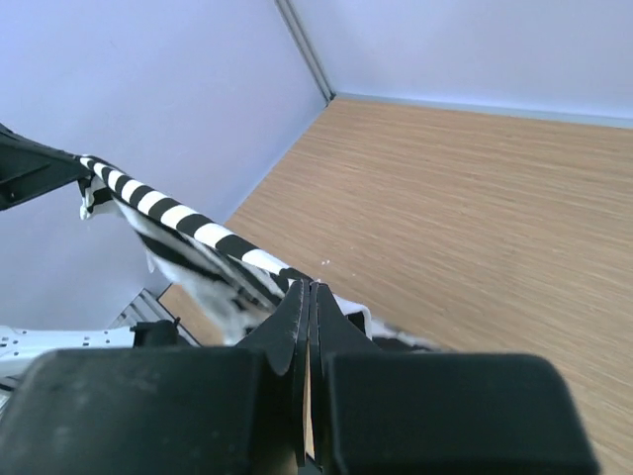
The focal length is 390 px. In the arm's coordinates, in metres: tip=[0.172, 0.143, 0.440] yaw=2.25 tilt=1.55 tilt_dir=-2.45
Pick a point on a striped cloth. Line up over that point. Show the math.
Striped cloth: at (231, 291)
Going straight down, the gripper lands at: (473, 460)
Gap right in the image: about -0.085 m
Gap up in the image: about 0.048 m
Image right, in the arm's axes = (cos(yaw), sin(yaw)) = (cos(2.25), sin(2.25)) = (-0.628, 0.778)
Image up, in the arm's axes = (-sin(yaw), cos(yaw)) = (-0.778, -0.628)
Move = gap right * image right + gap up * image up = -0.085 * (-0.628, 0.778) + 0.048 * (-0.778, -0.628) = (0.016, -0.096) m
New position = tip + move = (0.172, 0.143) + (0.016, -0.096) = (0.188, 0.047) m
Length of the move = sqrt(0.016^2 + (-0.096)^2) = 0.097 m
Lined up already (within 0.02 m)? 0.097 >= 0.02, so no
